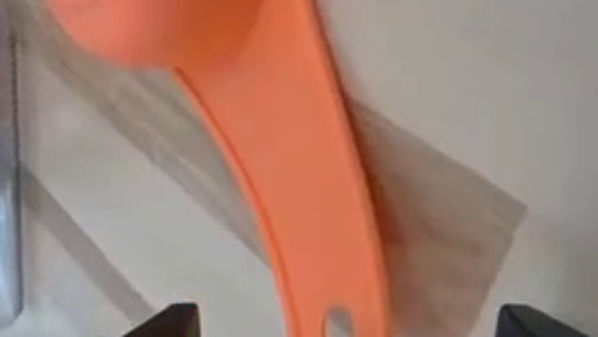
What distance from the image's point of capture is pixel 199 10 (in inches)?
5.35

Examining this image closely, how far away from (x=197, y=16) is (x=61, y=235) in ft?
0.449

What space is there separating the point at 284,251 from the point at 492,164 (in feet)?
0.161

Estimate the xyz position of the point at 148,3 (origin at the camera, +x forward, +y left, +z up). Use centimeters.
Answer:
(13.3, 2.7, 3.0)

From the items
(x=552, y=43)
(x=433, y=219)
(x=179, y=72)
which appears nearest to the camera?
(x=552, y=43)

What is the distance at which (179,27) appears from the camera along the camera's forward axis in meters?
0.137

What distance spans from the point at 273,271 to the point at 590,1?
78 millimetres

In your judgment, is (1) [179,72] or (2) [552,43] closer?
(2) [552,43]

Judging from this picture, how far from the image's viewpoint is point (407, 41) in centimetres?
12.2

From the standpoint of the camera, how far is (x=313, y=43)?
13.3 centimetres

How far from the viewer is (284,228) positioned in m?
0.146

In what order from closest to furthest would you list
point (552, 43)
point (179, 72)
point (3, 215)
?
1. point (552, 43)
2. point (179, 72)
3. point (3, 215)

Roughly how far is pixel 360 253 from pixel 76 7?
72 mm

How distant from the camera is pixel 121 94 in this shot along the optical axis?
0.643ft

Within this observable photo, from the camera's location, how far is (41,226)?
0.259 meters

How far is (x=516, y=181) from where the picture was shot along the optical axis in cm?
11.2

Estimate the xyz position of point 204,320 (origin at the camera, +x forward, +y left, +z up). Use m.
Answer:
(0.188, 0.025, -0.040)

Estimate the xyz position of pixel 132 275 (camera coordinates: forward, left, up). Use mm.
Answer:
(213, 50, -32)

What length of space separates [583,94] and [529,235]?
2.3 centimetres

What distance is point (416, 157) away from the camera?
126mm

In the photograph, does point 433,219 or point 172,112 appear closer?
point 433,219
